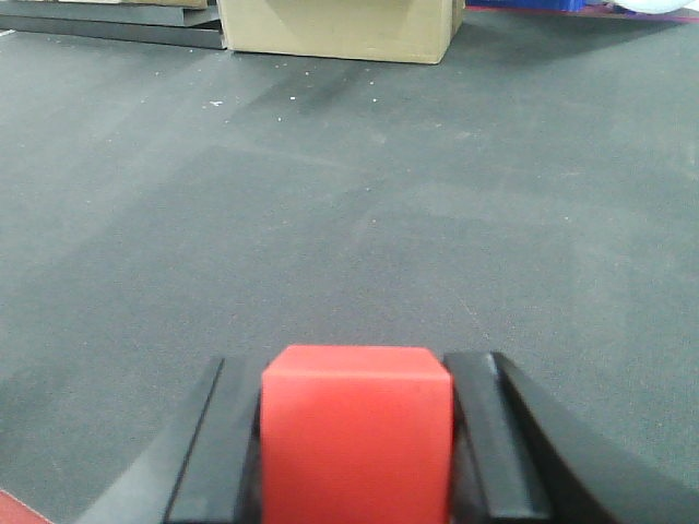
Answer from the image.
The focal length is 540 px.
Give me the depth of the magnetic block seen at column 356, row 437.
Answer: Approximately 0.09 meters.
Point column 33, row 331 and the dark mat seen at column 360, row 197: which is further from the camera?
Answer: The farther one is the dark mat seen at column 360, row 197.
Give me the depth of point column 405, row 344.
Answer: I'd say 0.49 meters.
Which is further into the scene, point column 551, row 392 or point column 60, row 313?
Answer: Point column 60, row 313 is the more distant one.
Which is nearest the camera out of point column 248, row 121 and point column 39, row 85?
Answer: Closer: point column 248, row 121
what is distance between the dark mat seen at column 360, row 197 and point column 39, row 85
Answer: Around 0.78 meters, point to point.
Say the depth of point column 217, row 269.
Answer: It's about 0.59 meters away.
